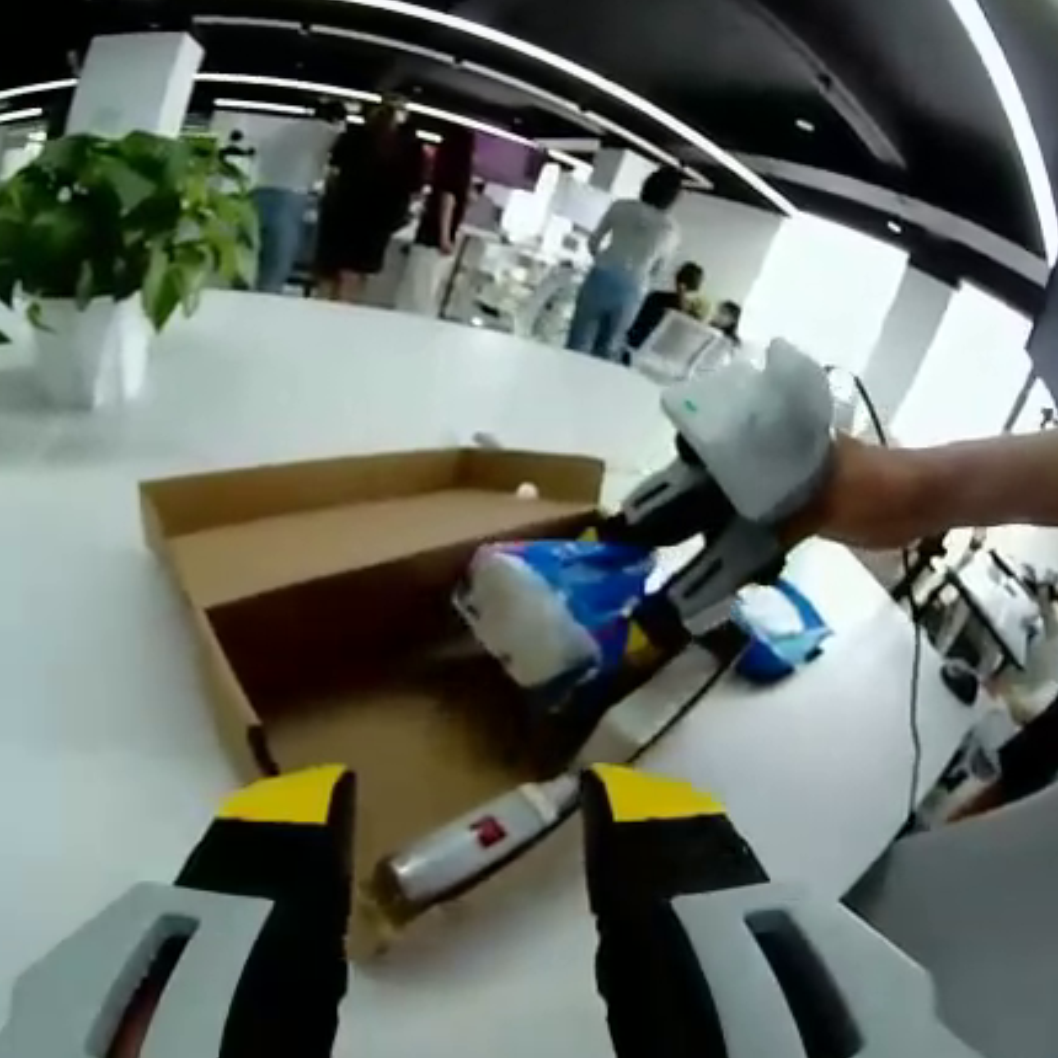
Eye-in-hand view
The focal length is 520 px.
the pack at (552, 608) span across: 0.091 m
the potted plant at (92, 227) camera range: 0.295 m
range the pack at (552, 608) to the potted plant at (92, 227): 0.478 m
measured depth of the pack at (552, 608): 0.252 m
